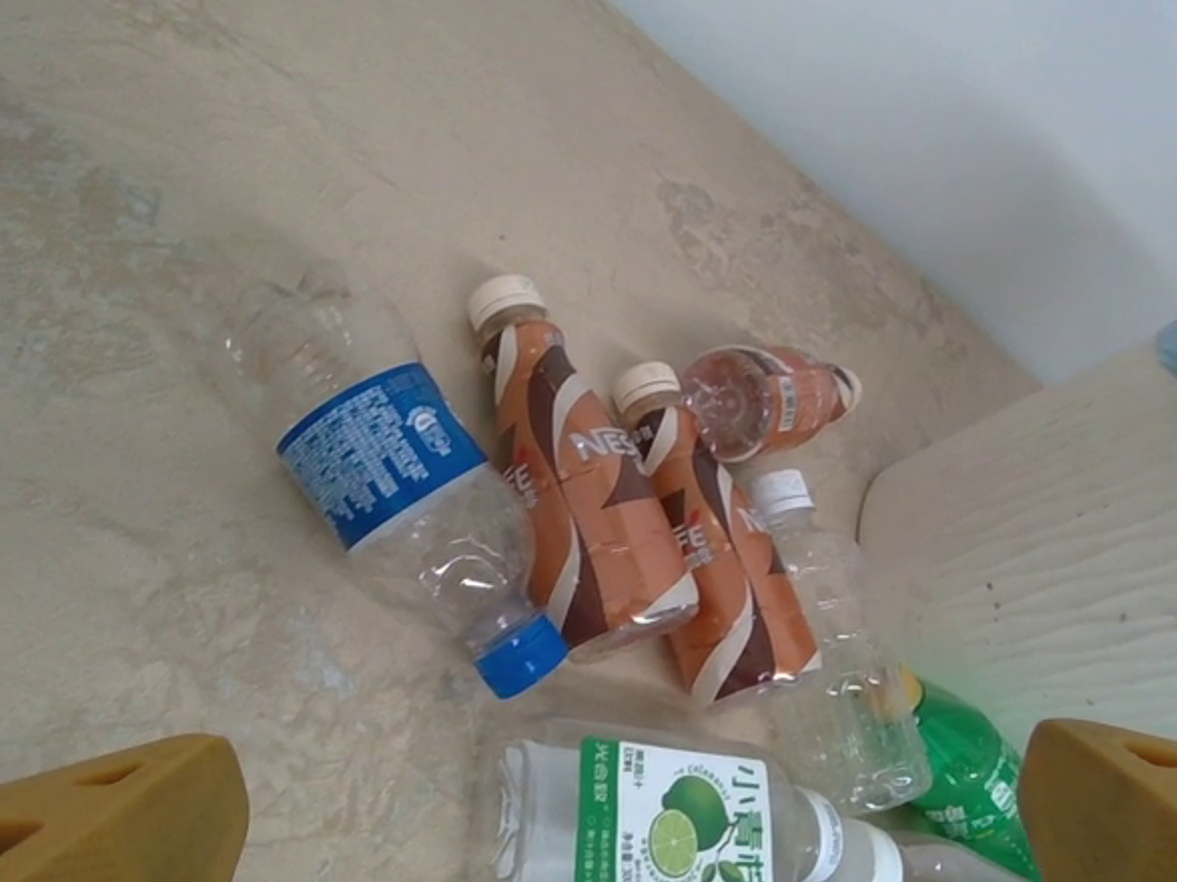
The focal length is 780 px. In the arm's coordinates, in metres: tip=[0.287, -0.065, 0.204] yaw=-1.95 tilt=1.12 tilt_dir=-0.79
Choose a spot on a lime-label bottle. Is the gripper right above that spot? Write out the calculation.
Lime-label bottle: pixel (676, 832)
Going straight down, the gripper lands at: (199, 846)
Gap right in the image ≈ 0.147 m
Gap up in the image ≈ 0.011 m
Image right, in the arm's axes = (cos(yaw), sin(yaw)) = (cos(-1.95), sin(-1.95)) = (-0.370, -0.929)
Image up, in the arm's axes = (-sin(yaw), cos(yaw)) = (0.929, -0.370)
Move = gap right * image right + gap up * image up = 0.147 * (-0.370, -0.929) + 0.011 * (0.929, -0.370) = (-0.044, -0.141) m
Target = tip + move = (0.287, -0.065) + (-0.044, -0.141) = (0.243, -0.206) m
Distance to move = sqrt((-0.044)^2 + (-0.141)^2) = 0.148 m
Lined up (within 0.02 m)? 0.148 >= 0.02, so no
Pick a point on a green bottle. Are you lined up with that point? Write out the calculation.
Green bottle: pixel (967, 772)
Going straight down, the gripper lands at: (199, 846)
Gap right in the image ≈ 0.336 m
Gap up in the image ≈ 0.050 m
Image right, in the arm's axes = (cos(yaw), sin(yaw)) = (cos(-1.95), sin(-1.95)) = (-0.370, -0.929)
Image up, in the arm's axes = (-sin(yaw), cos(yaw)) = (0.929, -0.370)
Move = gap right * image right + gap up * image up = 0.336 * (-0.370, -0.929) + 0.050 * (0.929, -0.370) = (-0.078, -0.331) m
Target = tip + move = (0.287, -0.065) + (-0.078, -0.331) = (0.209, -0.396) m
Distance to move = sqrt((-0.078)^2 + (-0.331)^2) = 0.340 m
Lined up (within 0.02 m)? 0.340 >= 0.02, so no
